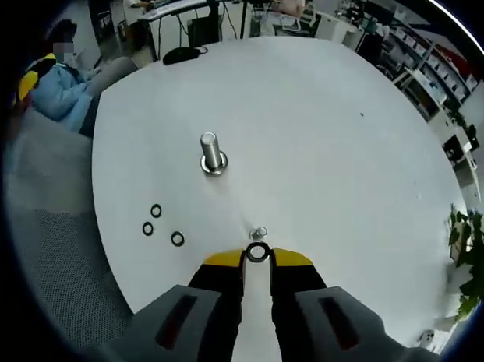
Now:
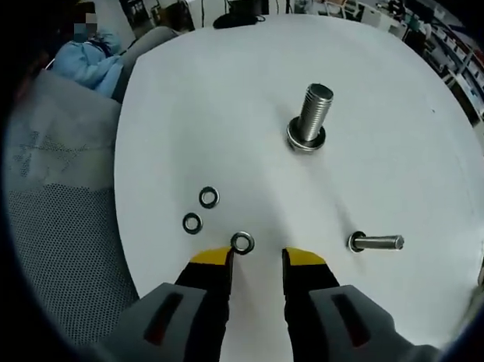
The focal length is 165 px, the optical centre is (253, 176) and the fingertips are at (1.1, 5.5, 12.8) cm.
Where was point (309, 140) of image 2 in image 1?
[214, 167]
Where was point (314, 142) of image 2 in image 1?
[219, 167]
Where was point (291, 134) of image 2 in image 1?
[204, 164]
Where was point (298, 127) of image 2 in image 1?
[206, 159]
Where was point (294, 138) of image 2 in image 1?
[205, 167]
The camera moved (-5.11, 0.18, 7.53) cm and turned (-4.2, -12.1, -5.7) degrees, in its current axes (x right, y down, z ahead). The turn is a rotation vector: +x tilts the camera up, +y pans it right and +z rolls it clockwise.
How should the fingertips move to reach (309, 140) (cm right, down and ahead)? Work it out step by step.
Same point in image 1: (214, 167)
Lens distortion: small
Corrected for the turn = (214, 167) rotated by (4.2, 12.1, 5.7) degrees = (251, 153)
Shift in x = 251 - 309 = -58 px
Pixels from centre = 251 - 253 = -2 px
Depth = (focal length * move right - pixels from centre * move ahead) / shift = (165 * (-5.11) - (-2) * 7.53) / (-58) = (-843.15 - (-15.06)) / (-58) = -828.09 / (-58) = 14.3 cm
Right of the camera: about 5.1 cm
Down from the camera: about -3.3 cm
Offset = (right, down, depth) - fingertips = (5.1, -3.3, 14.3) - (1.1, 5.5, 12.8) = (4.0, -8.8, 1.5) cm
Would the fingertips close on that exact spot? no
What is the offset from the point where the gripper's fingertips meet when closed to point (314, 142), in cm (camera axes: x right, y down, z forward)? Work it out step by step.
Same point in image 1: (219, 167)
Lens distortion: too large to triangulate
Depth: about 13.6 cm
Right of the camera: about 5.4 cm
Down from the camera: about -3.0 cm
Offset = (right, down, depth) - fingertips = (5.4, -3.0, 13.6) - (1.1, 5.5, 12.8) = (4.3, -8.5, 0.8) cm
Would the fingertips close on that exact spot? no
